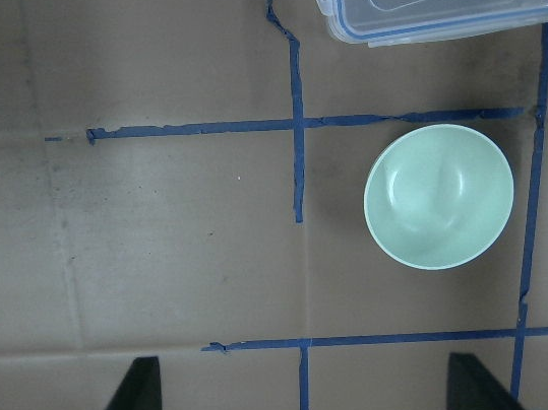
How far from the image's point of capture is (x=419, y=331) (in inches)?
20.25

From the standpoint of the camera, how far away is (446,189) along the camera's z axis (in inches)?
18.46

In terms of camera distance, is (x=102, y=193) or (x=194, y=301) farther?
(x=194, y=301)

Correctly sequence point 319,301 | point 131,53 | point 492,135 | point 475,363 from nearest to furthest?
1. point 475,363
2. point 131,53
3. point 492,135
4. point 319,301

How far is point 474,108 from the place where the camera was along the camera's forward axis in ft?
1.498

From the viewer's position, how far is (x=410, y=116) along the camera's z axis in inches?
17.99

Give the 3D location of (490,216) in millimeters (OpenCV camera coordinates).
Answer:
(200, 11, 440)

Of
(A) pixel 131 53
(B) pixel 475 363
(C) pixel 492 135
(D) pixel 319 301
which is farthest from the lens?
(D) pixel 319 301

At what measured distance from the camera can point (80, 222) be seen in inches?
18.59

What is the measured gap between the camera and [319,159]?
0.466 m

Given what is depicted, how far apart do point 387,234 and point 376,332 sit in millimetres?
124

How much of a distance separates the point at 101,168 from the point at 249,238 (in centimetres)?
16.3

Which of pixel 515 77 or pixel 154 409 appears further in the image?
pixel 515 77

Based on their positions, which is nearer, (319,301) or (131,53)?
(131,53)

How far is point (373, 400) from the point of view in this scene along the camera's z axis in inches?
21.04

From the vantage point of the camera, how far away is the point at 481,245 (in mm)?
438

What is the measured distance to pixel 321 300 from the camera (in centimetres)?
50.3

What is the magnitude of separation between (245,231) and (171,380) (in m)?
0.188

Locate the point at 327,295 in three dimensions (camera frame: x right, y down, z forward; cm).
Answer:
(5.7, 9.6, 50.2)

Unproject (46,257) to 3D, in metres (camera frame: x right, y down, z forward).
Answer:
(-0.233, 0.054, 0.479)

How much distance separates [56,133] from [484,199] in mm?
413

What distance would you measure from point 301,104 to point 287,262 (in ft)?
0.531

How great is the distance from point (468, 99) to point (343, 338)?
27.6 cm
